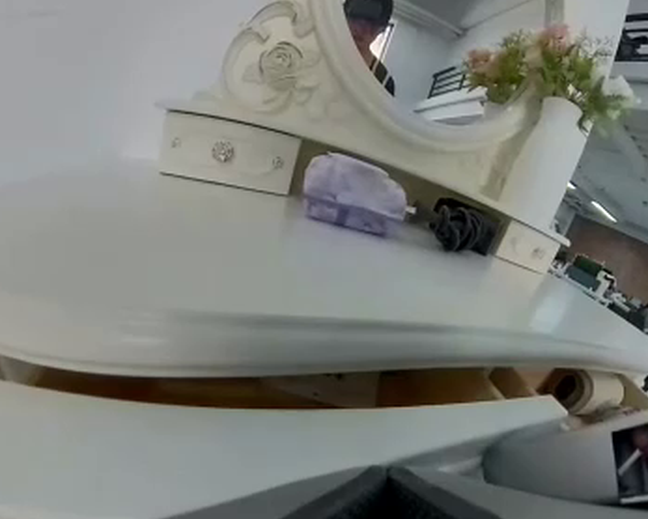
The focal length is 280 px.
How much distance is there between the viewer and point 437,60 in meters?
4.248

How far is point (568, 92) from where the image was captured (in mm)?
366

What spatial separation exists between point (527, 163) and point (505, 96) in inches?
8.31

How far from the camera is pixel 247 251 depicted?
16.8 centimetres

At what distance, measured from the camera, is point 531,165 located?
43.4cm

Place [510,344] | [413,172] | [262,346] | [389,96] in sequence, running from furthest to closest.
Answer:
[389,96] → [413,172] → [510,344] → [262,346]

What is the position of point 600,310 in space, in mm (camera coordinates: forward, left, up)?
(350, -490, -69)

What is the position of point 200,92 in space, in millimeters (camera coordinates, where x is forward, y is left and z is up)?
(411, 191, 256)

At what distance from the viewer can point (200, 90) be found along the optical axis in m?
0.410

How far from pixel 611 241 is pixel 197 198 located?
5800mm

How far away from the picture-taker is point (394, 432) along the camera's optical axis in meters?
0.104

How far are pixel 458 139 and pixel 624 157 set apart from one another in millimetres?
4297

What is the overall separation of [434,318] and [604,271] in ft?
18.852

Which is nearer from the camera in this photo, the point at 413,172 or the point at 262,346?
the point at 262,346

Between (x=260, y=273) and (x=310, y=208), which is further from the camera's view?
(x=310, y=208)

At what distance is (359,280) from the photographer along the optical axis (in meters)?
0.167

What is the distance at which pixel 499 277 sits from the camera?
0.987 ft

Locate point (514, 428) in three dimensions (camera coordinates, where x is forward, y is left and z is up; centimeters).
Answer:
(11.0, -10.0, -8.8)

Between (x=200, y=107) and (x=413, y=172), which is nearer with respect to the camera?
(x=200, y=107)

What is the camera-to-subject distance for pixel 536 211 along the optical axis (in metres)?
0.445

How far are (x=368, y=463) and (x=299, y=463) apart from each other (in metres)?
0.027

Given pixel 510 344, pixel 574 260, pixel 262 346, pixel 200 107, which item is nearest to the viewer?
pixel 262 346
